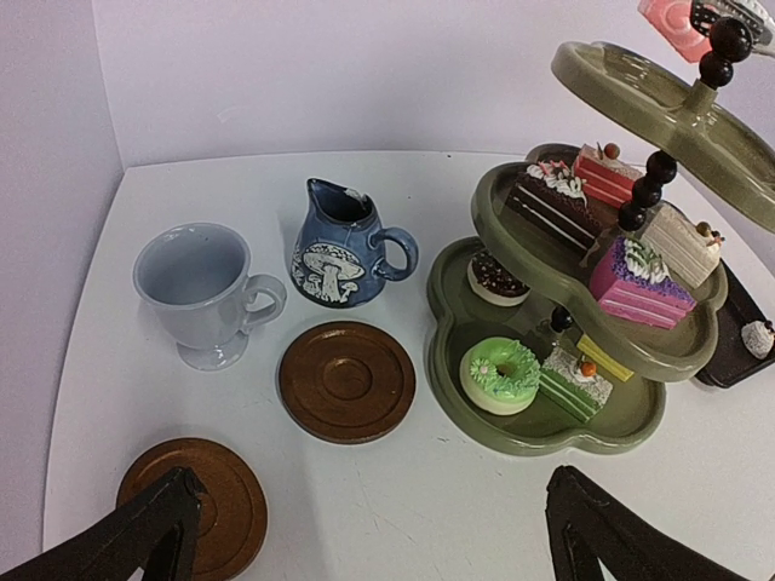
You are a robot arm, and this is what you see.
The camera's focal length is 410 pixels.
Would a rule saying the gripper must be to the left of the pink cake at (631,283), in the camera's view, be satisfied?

yes

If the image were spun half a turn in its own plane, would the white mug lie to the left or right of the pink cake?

right

